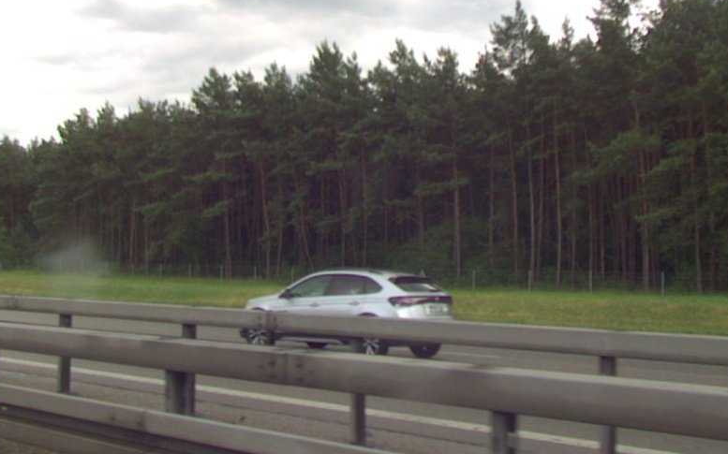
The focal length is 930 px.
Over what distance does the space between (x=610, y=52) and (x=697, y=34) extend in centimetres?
467

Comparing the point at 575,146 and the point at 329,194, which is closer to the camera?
the point at 575,146

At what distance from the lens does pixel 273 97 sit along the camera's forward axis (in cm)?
6253

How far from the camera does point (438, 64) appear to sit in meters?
57.5

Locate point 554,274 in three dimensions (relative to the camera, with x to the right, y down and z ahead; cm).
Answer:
(1064, 259, 5312)

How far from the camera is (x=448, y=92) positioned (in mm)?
54298

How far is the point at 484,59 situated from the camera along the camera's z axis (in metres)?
57.6

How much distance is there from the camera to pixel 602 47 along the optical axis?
159 feet

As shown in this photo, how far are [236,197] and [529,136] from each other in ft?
95.9

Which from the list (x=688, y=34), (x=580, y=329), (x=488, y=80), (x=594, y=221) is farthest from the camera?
(x=594, y=221)

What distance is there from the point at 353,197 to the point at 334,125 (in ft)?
37.8

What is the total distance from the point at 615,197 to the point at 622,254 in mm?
3245

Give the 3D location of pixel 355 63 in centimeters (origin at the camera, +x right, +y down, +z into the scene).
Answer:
(-57, -1024, 6028)

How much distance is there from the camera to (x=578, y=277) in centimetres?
5366

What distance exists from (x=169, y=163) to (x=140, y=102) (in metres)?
5.45

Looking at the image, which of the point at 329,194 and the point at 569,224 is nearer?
the point at 569,224

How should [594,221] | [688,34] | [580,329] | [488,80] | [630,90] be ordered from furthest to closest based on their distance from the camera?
[594,221] > [488,80] > [630,90] > [688,34] > [580,329]

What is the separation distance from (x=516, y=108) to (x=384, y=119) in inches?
422

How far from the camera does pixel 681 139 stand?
5478 centimetres

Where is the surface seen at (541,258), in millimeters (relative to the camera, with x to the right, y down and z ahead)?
(9999, 1772, 53331)

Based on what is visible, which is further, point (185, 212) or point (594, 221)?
point (185, 212)

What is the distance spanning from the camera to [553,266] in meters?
59.1

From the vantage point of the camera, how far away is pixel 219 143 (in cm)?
6563
